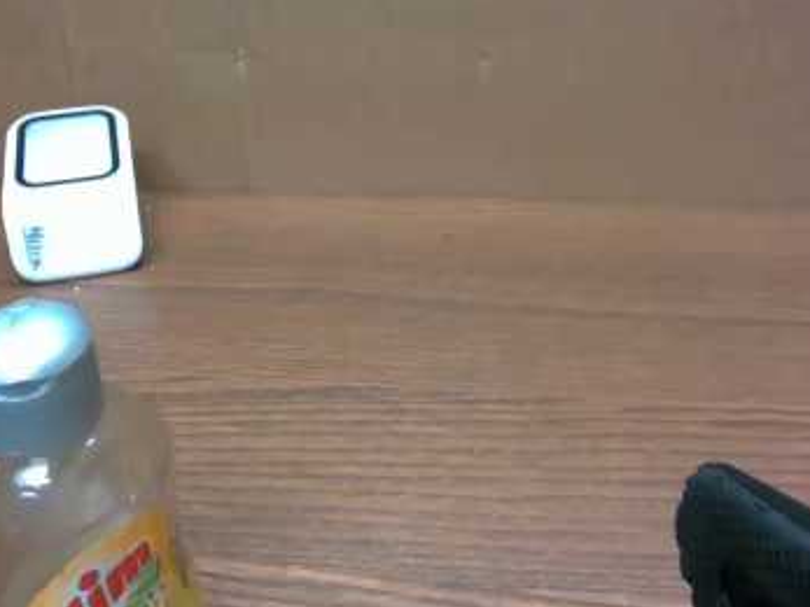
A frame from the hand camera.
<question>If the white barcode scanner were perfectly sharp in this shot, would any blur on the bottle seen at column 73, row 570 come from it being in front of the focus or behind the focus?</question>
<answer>In front of the focus.</answer>
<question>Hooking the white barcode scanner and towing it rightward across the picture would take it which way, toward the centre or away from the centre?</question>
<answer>Toward the centre.</answer>
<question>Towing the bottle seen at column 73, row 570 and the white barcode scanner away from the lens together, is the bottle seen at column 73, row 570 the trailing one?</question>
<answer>Yes.</answer>
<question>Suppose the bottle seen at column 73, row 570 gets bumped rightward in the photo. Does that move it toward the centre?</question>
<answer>Yes.</answer>
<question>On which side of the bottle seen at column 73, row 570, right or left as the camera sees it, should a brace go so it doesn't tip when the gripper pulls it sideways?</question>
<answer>Right.</answer>
